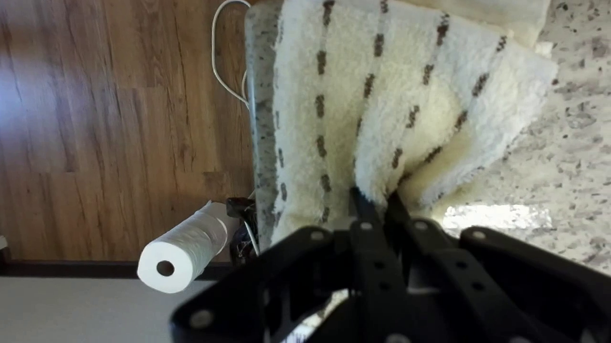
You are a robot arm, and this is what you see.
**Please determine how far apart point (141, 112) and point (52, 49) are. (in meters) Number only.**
0.354

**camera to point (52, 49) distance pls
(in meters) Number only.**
1.116

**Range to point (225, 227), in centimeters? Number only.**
96.8

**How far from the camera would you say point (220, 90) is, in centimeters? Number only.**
104.9

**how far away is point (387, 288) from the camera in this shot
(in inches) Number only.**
3.5

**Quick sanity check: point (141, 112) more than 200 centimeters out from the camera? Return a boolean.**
false

